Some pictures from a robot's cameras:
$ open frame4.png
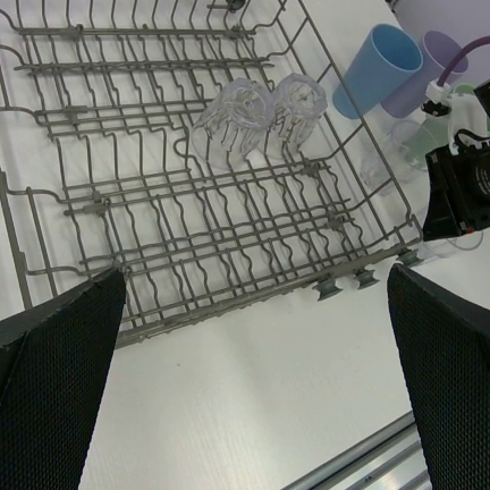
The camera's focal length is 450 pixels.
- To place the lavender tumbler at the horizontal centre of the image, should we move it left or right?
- Left
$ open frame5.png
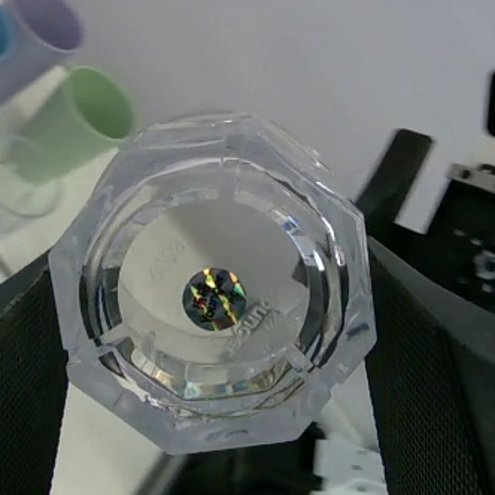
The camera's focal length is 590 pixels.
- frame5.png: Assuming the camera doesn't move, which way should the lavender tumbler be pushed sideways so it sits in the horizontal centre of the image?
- Right
